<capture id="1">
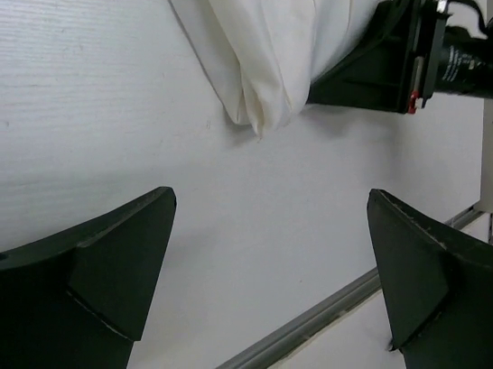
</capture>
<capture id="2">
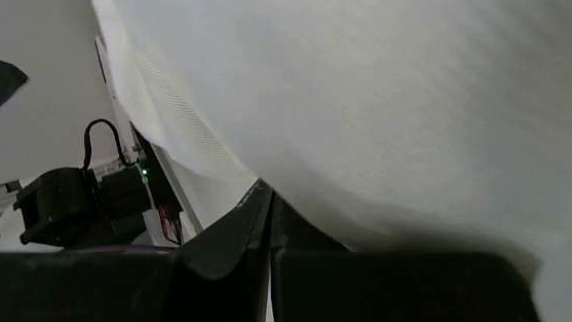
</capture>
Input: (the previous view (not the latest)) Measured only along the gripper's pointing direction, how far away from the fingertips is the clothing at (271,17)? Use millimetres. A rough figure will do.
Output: 167 mm
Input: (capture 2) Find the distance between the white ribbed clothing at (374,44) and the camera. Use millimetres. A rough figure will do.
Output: 67 mm
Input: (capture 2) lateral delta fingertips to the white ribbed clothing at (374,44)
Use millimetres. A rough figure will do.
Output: Right 20 mm
